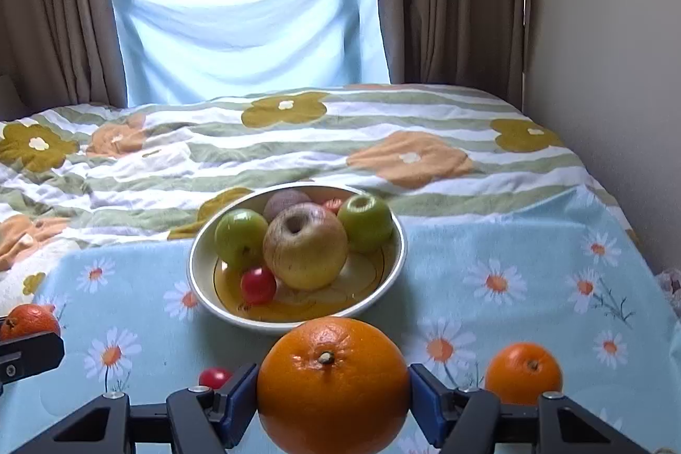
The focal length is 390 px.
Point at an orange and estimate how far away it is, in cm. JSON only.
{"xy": [332, 391], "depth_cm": 11.1}
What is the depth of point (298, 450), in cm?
11.5
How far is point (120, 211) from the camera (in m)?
0.833
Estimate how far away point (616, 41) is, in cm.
67.3
